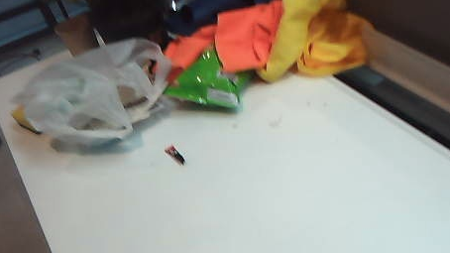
gripper aperture needed for the cloth near <246, 31>? Report lengths in millimetres. Spell it out. one hundred eighteen millimetres
